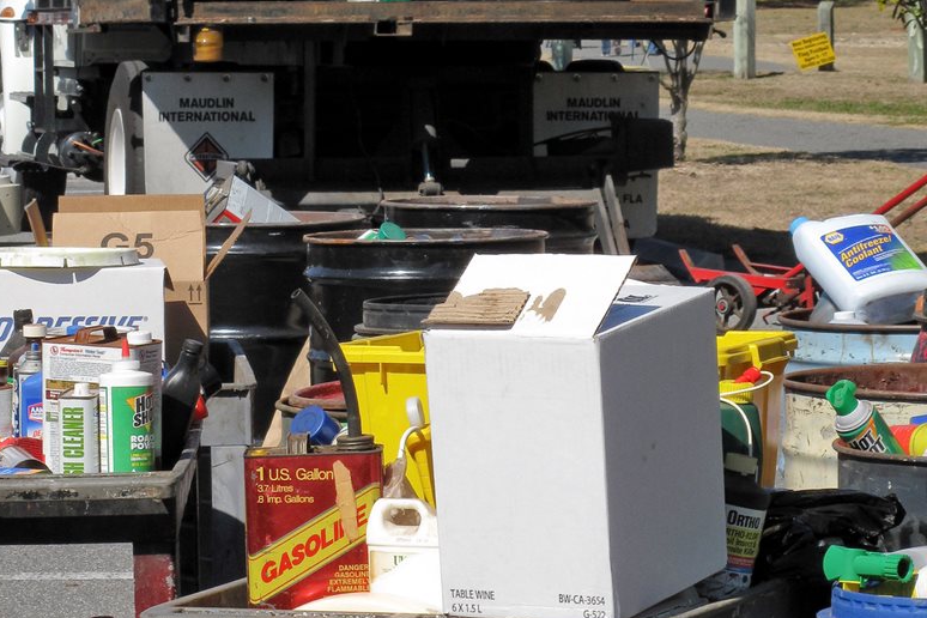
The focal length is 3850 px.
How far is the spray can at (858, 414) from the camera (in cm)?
699.7
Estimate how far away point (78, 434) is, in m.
7.336
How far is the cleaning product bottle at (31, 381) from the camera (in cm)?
785.3
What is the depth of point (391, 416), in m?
6.990
